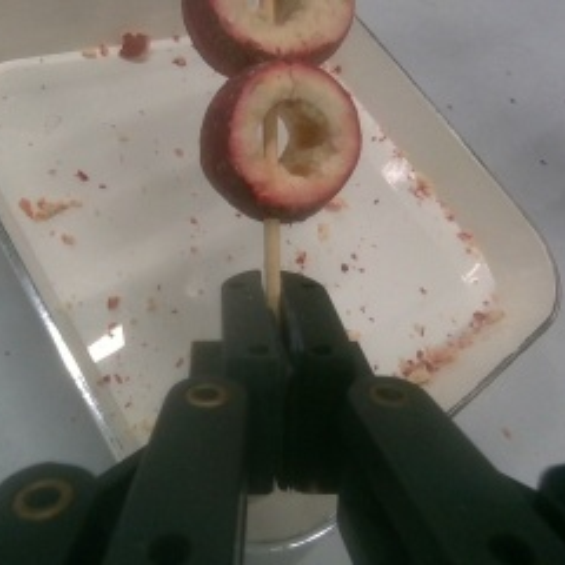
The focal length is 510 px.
### dist the red fruit slice seen at (283, 191) to the white tray seen at (71, 123)?
A. 14.4in B. 6.8in C. 30.5in D. 3.2in
D

### From this photo, how wide is the red fruit slice seen at (283, 191)?
A. 0.5in B. 1.0in
B

### Which of the red fruit slice seen at (283, 191) and the white tray is at the front, depth-wise?
A. the red fruit slice B. the white tray
A

